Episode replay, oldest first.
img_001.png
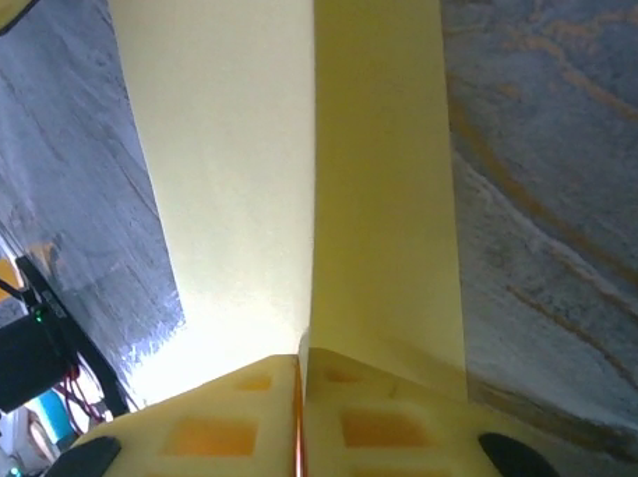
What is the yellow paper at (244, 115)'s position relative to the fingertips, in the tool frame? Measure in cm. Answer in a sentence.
It's 1.1 cm to the left, 3.7 cm up and 3.1 cm forward.
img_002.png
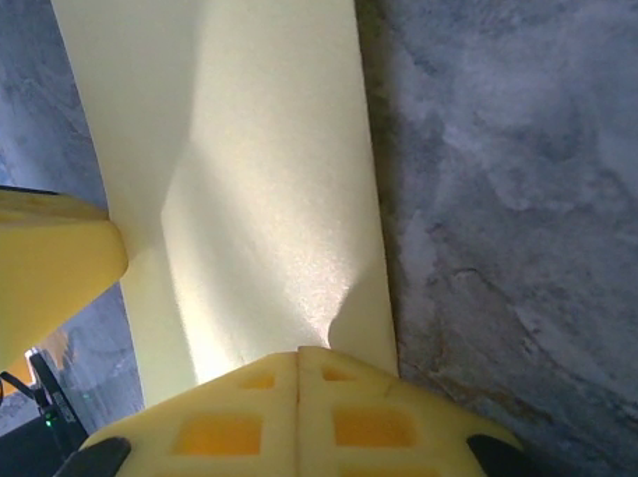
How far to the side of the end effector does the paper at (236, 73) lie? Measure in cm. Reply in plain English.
1.0 cm to the left to line up with the paper at (236, 73).
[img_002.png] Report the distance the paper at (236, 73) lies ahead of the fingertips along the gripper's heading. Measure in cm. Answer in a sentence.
It's 1.4 cm.
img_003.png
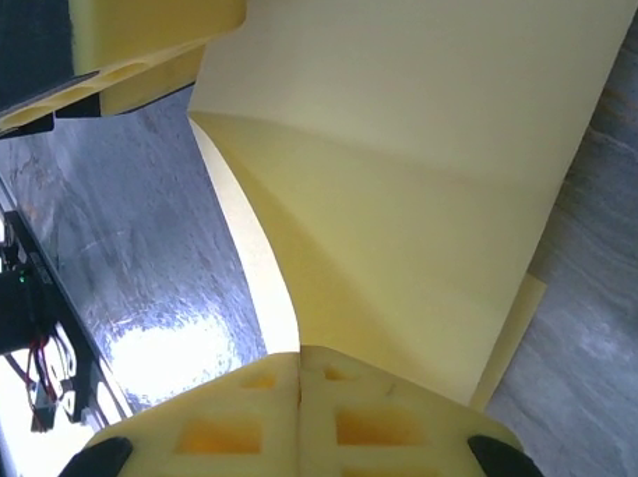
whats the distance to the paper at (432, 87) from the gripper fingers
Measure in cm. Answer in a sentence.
It's 6.6 cm.
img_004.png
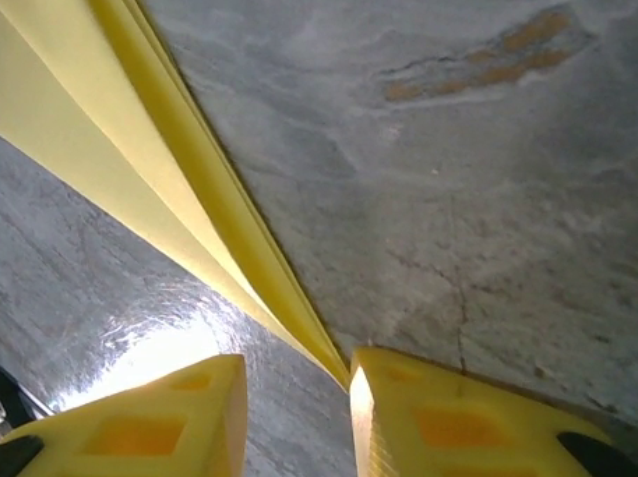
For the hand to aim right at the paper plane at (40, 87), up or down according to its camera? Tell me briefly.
Direction: up.
